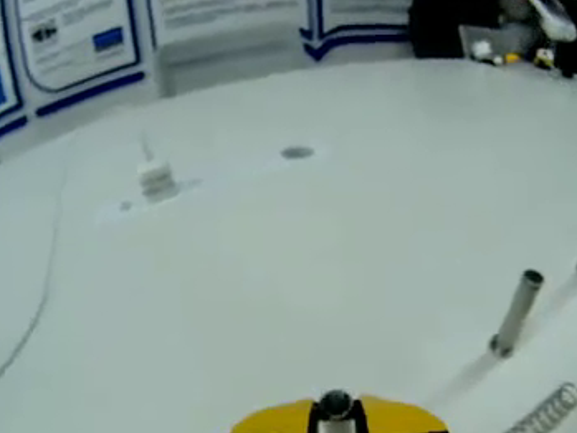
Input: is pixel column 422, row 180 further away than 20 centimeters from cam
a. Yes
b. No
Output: a
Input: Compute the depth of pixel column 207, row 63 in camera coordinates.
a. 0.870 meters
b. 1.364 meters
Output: a
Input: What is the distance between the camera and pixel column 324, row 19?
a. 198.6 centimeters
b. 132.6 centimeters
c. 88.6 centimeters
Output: a
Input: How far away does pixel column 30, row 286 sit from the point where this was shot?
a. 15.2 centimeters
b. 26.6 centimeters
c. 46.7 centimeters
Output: b
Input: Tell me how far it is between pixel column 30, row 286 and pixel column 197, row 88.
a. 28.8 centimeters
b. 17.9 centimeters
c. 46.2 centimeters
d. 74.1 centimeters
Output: d
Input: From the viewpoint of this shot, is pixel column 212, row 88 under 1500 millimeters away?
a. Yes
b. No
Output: a
